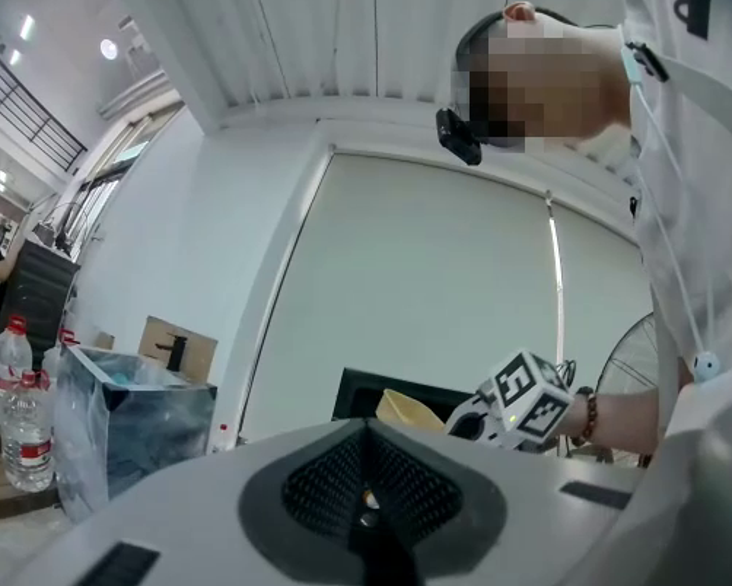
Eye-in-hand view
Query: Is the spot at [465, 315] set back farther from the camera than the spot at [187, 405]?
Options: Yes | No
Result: Yes
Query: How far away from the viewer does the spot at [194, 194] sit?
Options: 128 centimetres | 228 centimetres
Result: 128 centimetres
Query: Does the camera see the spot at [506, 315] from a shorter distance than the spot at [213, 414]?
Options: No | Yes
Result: No
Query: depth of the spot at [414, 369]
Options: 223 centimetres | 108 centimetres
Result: 108 centimetres
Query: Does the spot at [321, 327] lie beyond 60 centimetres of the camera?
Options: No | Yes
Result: Yes
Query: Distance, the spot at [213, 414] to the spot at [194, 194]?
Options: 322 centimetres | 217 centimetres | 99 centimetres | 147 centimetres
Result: 147 centimetres
